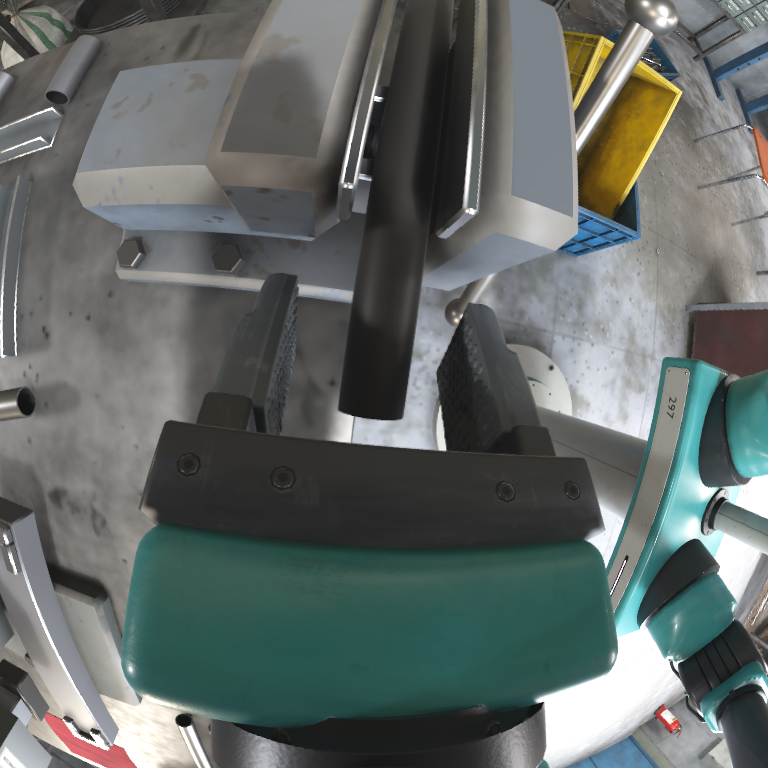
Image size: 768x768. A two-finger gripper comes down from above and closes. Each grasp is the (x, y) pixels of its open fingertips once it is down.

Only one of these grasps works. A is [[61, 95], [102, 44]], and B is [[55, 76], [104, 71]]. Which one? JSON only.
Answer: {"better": "B", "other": "finger_hits_object"}

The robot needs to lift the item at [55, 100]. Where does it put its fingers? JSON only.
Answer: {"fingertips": [[34, 105], [112, 58]]}

